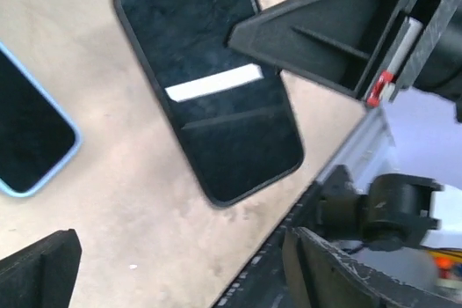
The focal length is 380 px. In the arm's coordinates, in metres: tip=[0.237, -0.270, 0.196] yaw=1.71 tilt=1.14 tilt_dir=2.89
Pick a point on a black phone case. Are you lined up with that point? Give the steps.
Black phone case: pixel (220, 203)
Going straight down, the gripper lands at: (37, 235)
Gap right in the image ≈ 0.073 m
Gap up in the image ≈ 0.020 m
Image right, in the arm's axes = (cos(yaw), sin(yaw)) = (cos(1.71), sin(1.71)) = (-0.139, 0.990)
Image up, in the arm's axes = (-sin(yaw), cos(yaw)) = (-0.990, -0.139)
Move = gap right × image right + gap up × image up = 0.073 × (-0.139, 0.990) + 0.020 × (-0.990, -0.139) = (-0.030, 0.069) m
Target = tip + move = (0.237, -0.270) + (-0.030, 0.069) = (0.207, -0.201) m
Length of the move = √((-0.030)² + 0.069²) = 0.075 m
Lined up (within 0.02 m)? 0.075 ≥ 0.02, so no
